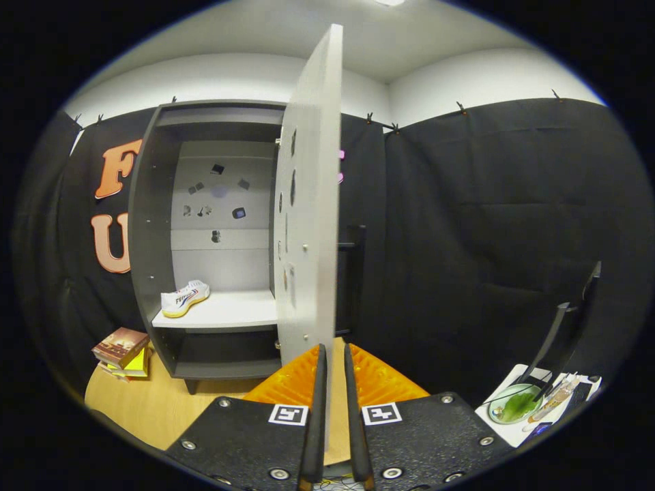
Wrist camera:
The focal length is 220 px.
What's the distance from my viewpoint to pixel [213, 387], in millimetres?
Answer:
Roughly 512 millimetres
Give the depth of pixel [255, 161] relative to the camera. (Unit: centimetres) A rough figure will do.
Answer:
Roughly 73 centimetres
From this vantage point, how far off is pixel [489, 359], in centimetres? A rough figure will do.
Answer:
Roughly 64 centimetres
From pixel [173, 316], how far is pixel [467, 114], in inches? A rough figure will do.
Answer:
Roughly 57 inches
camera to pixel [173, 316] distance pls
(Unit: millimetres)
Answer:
Roughly 432 millimetres
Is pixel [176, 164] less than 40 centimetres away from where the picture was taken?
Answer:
No
